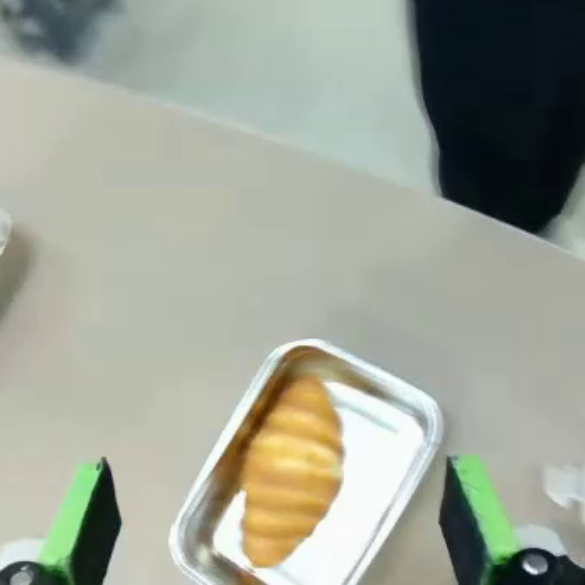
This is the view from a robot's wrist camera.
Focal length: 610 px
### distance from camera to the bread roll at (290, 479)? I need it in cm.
39.7

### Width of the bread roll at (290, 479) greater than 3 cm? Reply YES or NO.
YES

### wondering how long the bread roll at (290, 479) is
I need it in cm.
12.2

